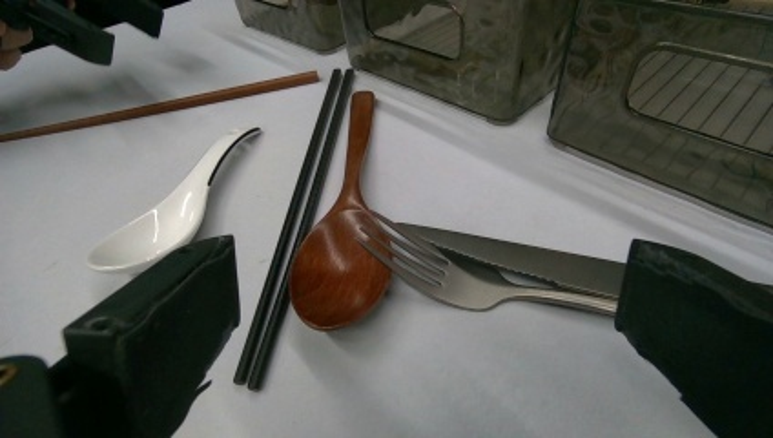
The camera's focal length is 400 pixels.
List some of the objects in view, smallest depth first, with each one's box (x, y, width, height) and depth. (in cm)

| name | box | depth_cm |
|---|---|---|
| silver table knife | [399, 223, 228, 76] | 15.0 |
| brown wooden spoon | [290, 91, 100, 239] | 15.7 |
| black chopstick | [233, 69, 115, 316] | 15.7 |
| silver metal fork | [357, 212, 259, 104] | 16.2 |
| white ceramic spoon | [88, 128, 173, 146] | 19.8 |
| transparent gray plastic bin | [341, 0, 235, 124] | 21.4 |
| transparent gray plastic bin | [549, 0, 224, 230] | 22.7 |

